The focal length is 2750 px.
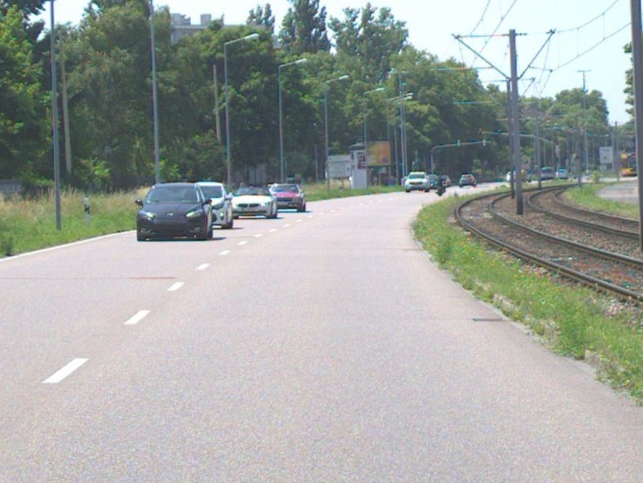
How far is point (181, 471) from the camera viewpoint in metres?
14.4

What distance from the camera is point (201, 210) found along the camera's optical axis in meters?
70.5

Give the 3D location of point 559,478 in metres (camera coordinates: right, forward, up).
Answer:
(1.23, 14.16, -1.21)

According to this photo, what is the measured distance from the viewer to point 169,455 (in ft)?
50.3

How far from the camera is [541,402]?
19.1 metres

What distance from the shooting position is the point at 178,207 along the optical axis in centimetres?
7086

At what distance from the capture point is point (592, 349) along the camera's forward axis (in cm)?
2441

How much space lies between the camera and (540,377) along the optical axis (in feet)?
70.6

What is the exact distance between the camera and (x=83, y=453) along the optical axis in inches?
602

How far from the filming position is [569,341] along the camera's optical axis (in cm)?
2602

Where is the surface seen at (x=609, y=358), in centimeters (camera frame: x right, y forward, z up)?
(247, 2358, -100)
